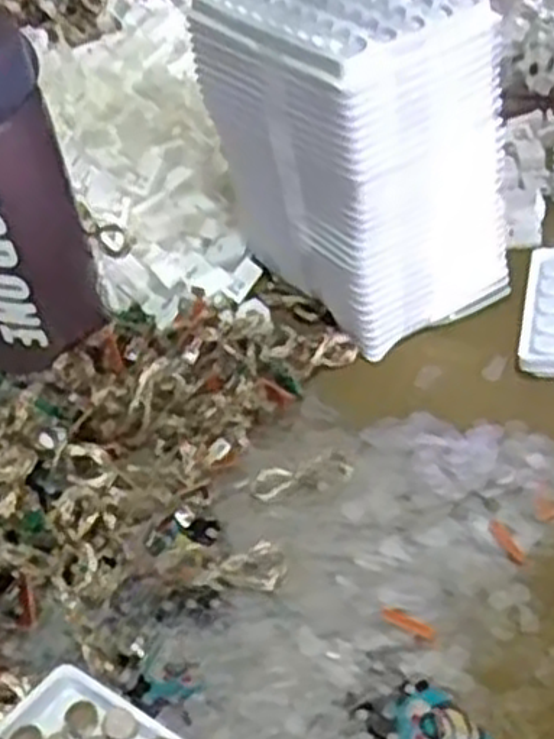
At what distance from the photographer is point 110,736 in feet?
1.134

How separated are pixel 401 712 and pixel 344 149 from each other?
0.774 ft

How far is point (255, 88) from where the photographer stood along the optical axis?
1.583ft

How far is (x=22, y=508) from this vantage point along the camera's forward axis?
43.1 centimetres

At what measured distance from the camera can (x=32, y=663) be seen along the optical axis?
0.393m

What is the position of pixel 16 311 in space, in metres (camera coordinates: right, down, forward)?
(-0.122, -0.027, 0.489)

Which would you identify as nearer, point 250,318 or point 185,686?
point 185,686

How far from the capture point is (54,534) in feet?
1.414

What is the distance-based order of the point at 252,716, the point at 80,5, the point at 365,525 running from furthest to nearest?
the point at 80,5
the point at 365,525
the point at 252,716

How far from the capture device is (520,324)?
0.509 meters

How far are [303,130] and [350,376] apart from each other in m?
0.124

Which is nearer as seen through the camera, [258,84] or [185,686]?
[185,686]

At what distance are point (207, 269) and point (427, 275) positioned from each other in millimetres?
133

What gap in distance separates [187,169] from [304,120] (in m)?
0.156

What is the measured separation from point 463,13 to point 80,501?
0.881 feet

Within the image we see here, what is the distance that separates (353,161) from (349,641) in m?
0.205

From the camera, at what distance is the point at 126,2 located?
31.19 inches

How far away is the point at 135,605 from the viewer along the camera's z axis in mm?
409

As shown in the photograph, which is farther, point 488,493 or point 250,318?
point 250,318

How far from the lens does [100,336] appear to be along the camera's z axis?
51.0cm

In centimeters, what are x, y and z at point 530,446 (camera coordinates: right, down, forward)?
(11.4, 3.5, 44.8)

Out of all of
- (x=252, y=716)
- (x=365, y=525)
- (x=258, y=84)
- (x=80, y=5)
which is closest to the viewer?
(x=252, y=716)

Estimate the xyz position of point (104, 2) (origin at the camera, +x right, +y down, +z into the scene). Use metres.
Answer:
(-0.132, -0.284, 0.807)
